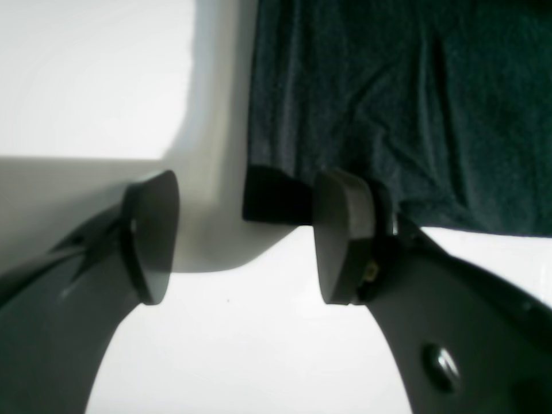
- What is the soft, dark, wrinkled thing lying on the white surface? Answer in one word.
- Cloth
- What's the camera's distance to the point at (234, 348) in cm?
- 11.4 cm
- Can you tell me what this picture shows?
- A gripper with two open dark fingers is at the edge of a dark, wrinkled piece of fabric on a white surface, with shadows falling to the left.
- Tell me the distance from the viewpoint to the spot @ (432, 115). (Unit: cm)
- 13.1 cm
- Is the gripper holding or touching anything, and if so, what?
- It seems to be touching the dark fabric's edge
- the depth at the point at (66, 194) in cm?
- 11.6 cm
